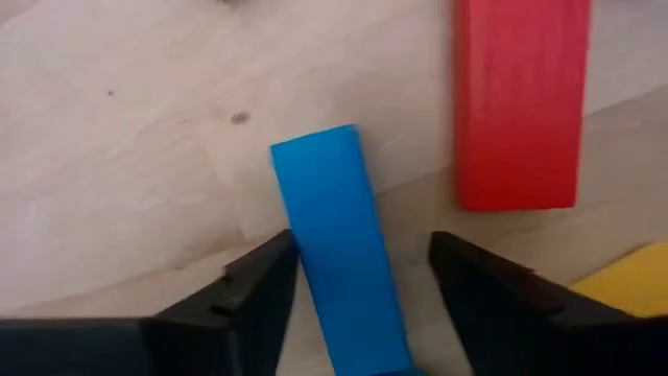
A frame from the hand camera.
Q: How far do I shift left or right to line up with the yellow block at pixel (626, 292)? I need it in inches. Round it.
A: right 3 in
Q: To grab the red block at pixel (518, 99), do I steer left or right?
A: right
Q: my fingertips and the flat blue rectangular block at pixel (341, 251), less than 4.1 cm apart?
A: yes
